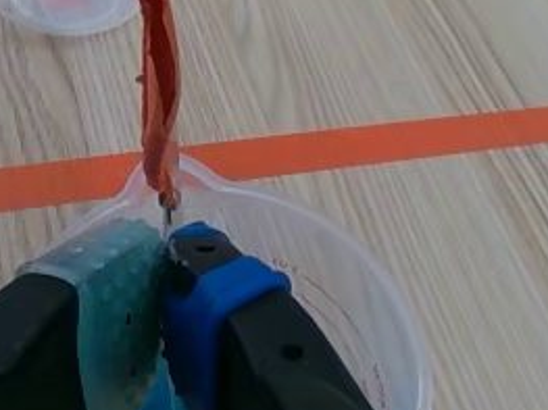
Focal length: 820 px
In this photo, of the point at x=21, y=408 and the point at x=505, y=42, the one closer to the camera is the point at x=21, y=408.
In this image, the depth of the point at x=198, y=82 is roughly 351 mm.
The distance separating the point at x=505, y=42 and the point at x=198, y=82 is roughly 155 mm.
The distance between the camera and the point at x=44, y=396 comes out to 100 mm.
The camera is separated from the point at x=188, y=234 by 131 mm.
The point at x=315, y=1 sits 397 mm from the camera.
